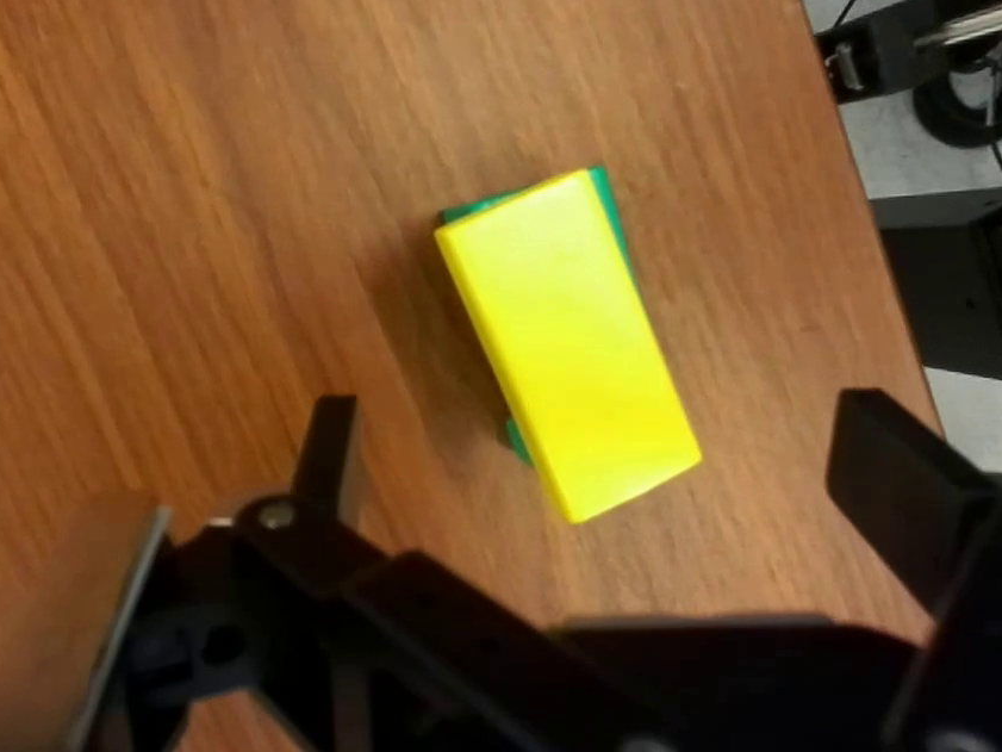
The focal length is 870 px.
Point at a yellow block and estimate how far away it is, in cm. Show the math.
Position in the image: (533, 255)
Edge pixels: (509, 200), (638, 494)
Apparent span = sqrt((638 - 509)^2 + (494 - 200)^2) = 321 px
Actual span ≈ 5.8 cm
Depth = focal length * actual span / apparent span = 870 * 5.8 / 321 = 15.7 cm
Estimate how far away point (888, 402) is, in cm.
14.9
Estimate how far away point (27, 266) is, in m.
0.18
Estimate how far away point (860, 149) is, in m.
1.10
